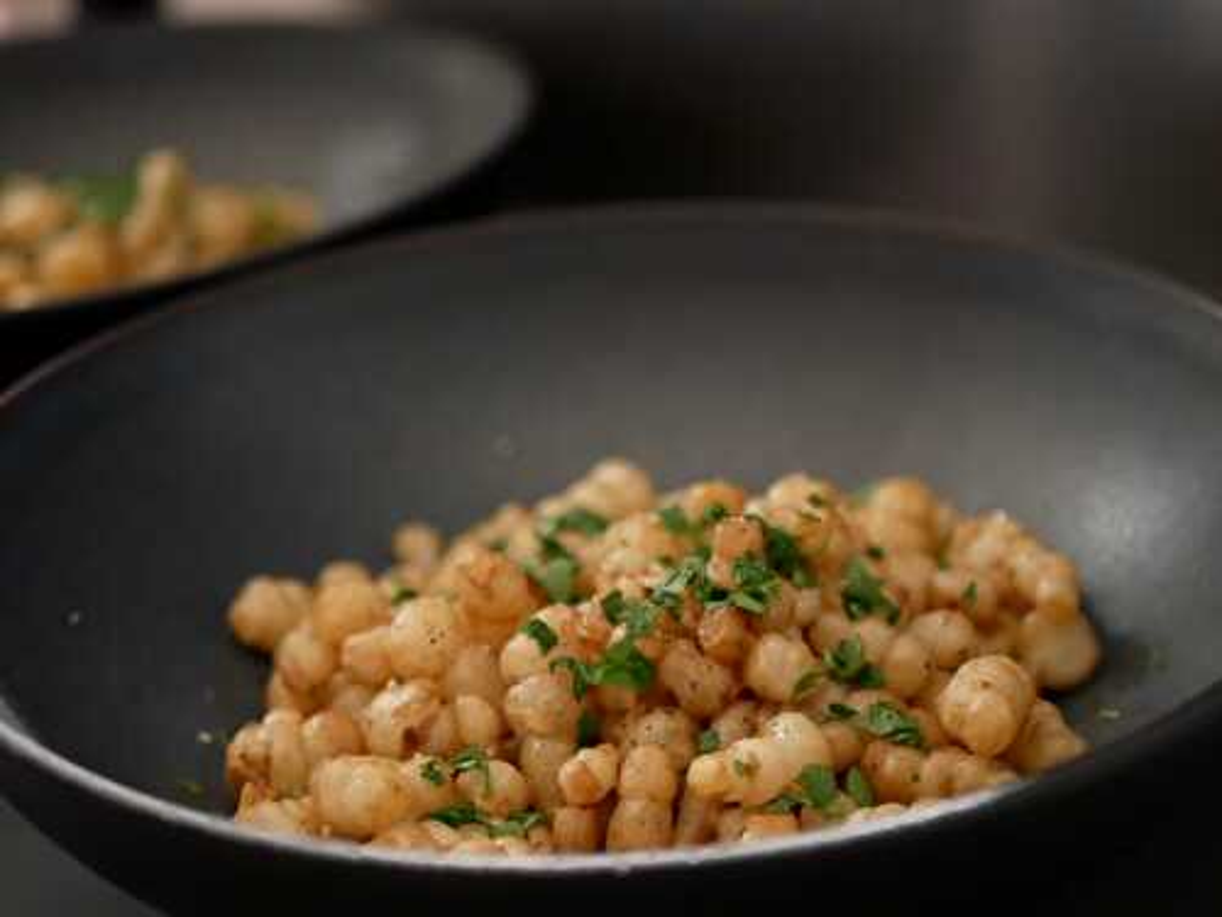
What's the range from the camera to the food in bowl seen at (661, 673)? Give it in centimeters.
52.7cm
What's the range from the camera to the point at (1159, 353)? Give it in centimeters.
58.1cm
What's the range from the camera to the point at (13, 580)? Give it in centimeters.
56.4cm
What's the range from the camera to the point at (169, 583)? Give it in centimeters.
59.5cm
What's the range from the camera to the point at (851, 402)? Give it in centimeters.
62.9cm
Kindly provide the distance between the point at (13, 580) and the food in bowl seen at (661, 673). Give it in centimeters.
11.9cm
